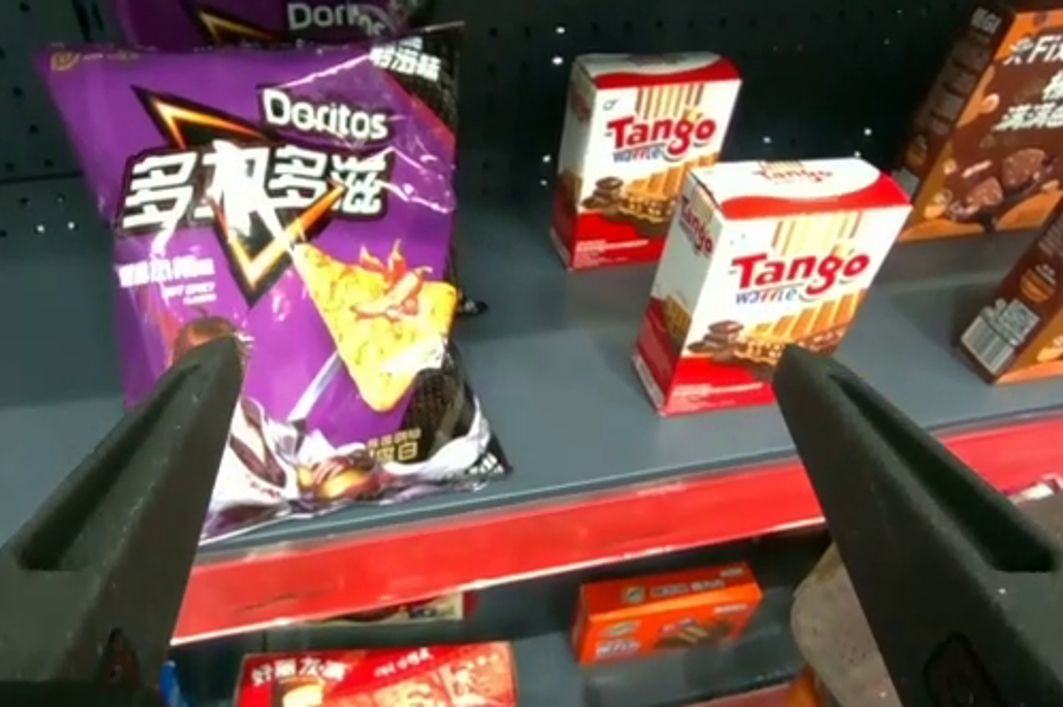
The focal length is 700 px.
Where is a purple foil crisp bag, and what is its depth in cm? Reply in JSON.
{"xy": [269, 152], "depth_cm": 30.5}
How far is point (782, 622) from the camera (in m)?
0.779
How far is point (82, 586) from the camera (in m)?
0.073
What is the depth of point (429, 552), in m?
0.364
